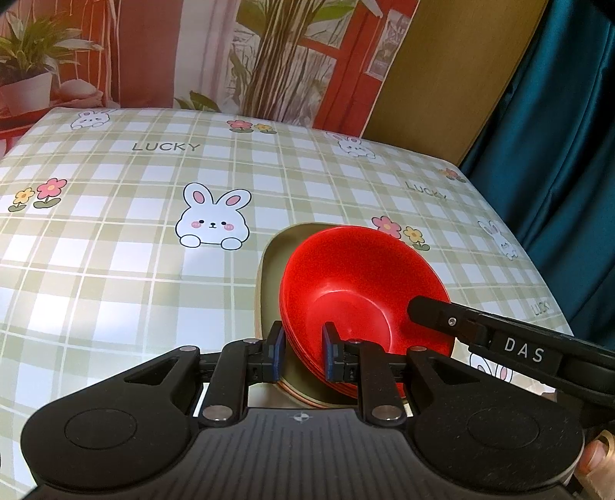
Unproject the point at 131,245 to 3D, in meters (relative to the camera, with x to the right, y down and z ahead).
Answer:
(-0.141, -0.009, 0.212)

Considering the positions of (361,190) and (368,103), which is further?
(368,103)

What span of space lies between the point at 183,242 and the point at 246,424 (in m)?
0.20

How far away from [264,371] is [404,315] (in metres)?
0.14

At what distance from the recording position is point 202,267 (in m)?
0.22

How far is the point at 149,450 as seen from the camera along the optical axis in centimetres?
4.3

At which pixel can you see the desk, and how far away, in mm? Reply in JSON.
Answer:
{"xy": [115, 269], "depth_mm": 192}

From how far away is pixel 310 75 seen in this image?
1.444ft

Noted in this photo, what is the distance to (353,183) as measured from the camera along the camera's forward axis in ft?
1.24

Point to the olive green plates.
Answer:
(271,277)

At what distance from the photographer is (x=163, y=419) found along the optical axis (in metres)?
0.05

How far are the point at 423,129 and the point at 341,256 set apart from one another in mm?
514

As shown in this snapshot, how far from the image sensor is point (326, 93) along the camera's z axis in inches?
18.60

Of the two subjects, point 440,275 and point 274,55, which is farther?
point 274,55

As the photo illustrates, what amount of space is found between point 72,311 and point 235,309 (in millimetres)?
125

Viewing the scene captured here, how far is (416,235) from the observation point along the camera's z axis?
34.1 cm

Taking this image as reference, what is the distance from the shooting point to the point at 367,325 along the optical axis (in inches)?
7.74

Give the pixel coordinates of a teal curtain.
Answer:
(557, 154)

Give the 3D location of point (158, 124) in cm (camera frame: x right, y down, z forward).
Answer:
(-20.8, -19.1, 35.4)
